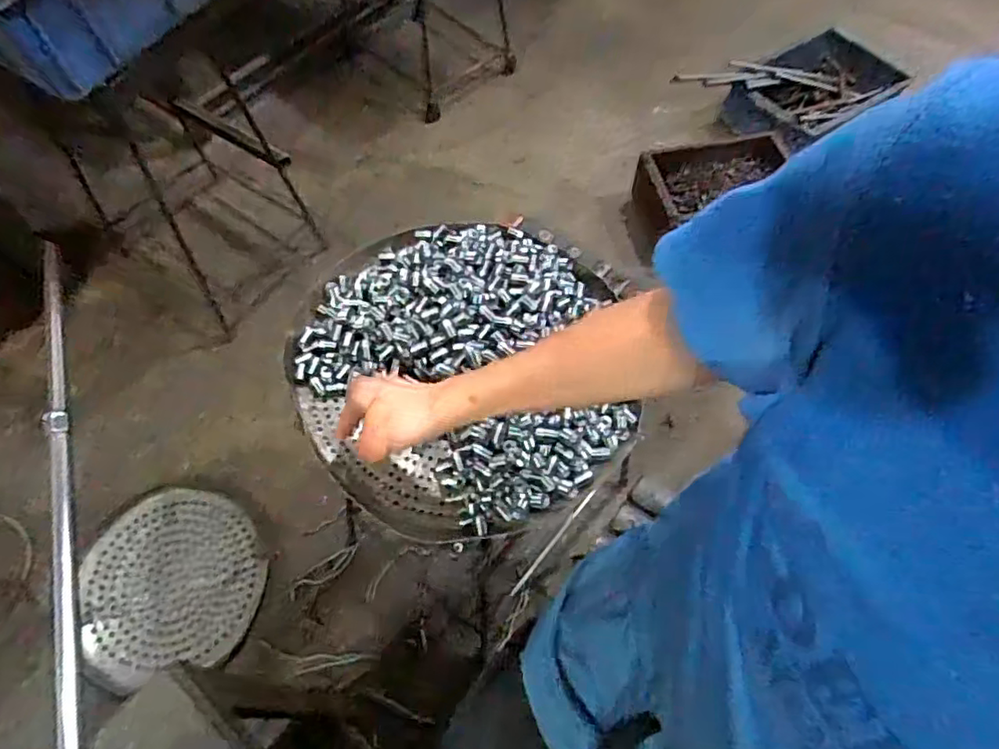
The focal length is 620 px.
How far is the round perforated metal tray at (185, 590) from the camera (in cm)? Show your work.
Edges: (150, 490), (150, 679)
Physical size: about 38.6 cm
Apparent size = 679 - 490 = 189 px
Distance from the camera = focal length * physical size / apparent size = 620 * 38.6 / 189 = 126.6 cm
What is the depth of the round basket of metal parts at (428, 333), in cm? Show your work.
Edges: (295, 408), (640, 408)
Physical size: about 38.7 cm
Apparent size = 640 - 295 = 345 px
Distance from the camera = focal length * physical size / apparent size = 620 * 38.7 / 345 = 69.5 cm
